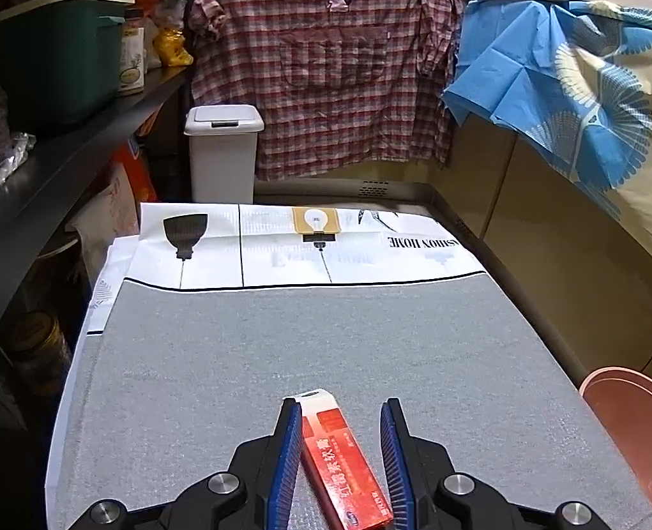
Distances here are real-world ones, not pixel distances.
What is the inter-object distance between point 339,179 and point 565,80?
81.4 centimetres

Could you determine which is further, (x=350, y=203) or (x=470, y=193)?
(x=350, y=203)

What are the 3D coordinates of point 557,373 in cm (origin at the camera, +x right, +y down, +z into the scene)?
(23.6, 10.5, 33.8)

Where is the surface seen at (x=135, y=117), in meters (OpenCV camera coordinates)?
(-0.277, -0.222, 0.500)

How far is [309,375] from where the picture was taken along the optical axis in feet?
1.058

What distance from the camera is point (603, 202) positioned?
563 millimetres

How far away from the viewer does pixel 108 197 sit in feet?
1.717

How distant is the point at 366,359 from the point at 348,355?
1.6 centimetres

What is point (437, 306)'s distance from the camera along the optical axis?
41.6cm

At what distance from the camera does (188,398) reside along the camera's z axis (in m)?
0.282

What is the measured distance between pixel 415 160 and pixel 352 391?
1.120 meters

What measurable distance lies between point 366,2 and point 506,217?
73.2cm

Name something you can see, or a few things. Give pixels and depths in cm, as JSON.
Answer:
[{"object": "red carton", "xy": [343, 464], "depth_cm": 23.0}, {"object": "printed white sheet", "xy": [304, 247], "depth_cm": 47.7}, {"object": "grey table mat", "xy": [279, 343], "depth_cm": 34.9}, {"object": "pink basin", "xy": [646, 451], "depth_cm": 39.0}, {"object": "white lidded bin", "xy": [223, 151], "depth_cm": 92.5}]

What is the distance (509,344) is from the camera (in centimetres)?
37.1

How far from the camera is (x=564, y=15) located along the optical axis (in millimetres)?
616

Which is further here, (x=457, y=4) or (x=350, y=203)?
(x=350, y=203)

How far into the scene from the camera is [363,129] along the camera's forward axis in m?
1.180

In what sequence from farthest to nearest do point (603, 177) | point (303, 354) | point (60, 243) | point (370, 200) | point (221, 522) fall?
point (370, 200) → point (603, 177) → point (60, 243) → point (303, 354) → point (221, 522)
